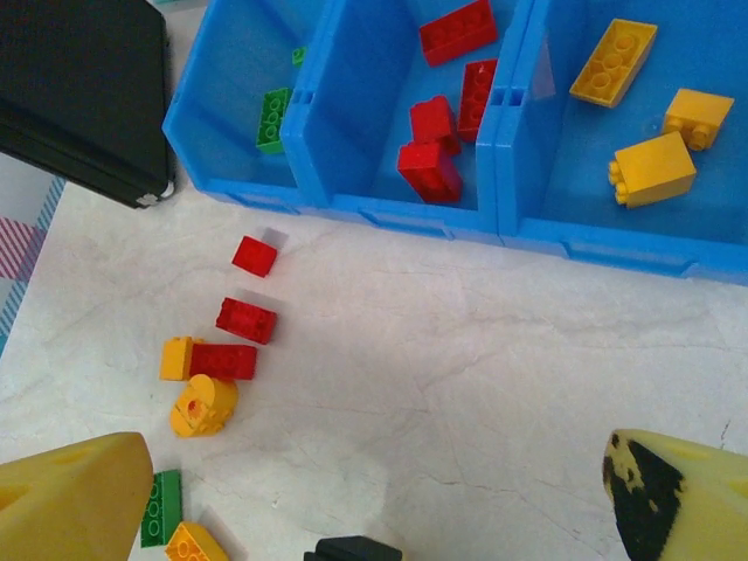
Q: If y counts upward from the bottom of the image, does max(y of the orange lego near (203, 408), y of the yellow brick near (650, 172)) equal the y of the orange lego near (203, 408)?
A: No
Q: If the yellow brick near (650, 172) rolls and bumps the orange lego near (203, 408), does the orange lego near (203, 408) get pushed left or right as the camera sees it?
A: Left
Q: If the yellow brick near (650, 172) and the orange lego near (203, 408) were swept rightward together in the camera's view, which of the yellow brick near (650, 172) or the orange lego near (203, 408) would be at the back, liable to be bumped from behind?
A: The orange lego
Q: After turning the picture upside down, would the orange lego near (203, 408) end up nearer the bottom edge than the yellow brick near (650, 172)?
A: No
